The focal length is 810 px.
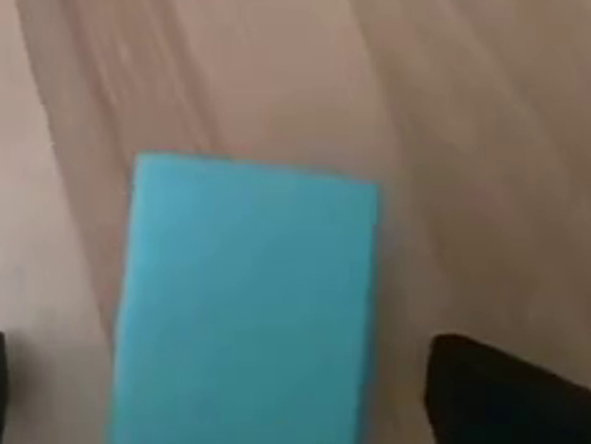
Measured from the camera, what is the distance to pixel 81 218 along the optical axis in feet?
0.354

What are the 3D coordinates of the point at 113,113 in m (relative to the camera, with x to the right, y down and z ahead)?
(-0.025, -0.015, 0.111)

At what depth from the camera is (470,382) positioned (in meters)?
0.100

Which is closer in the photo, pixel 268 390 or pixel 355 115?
pixel 268 390

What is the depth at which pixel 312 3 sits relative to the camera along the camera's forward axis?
0.117m

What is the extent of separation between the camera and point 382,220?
115 mm

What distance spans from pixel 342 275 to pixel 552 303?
36 mm

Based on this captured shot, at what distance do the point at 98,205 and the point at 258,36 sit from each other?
0.108ft

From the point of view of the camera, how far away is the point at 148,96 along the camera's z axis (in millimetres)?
112

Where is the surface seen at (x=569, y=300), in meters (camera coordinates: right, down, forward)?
(0.036, 0.011, 0.117)

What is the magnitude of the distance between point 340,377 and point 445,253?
2.9cm

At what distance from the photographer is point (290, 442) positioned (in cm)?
9.2

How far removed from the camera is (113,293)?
4.23 inches

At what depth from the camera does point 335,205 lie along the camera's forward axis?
0.096 m

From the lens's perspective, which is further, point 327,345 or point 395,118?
point 395,118

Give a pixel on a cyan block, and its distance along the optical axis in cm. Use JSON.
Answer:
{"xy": [243, 315], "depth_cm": 9.3}

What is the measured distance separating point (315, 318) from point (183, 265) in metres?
0.016

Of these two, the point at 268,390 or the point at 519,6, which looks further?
the point at 519,6
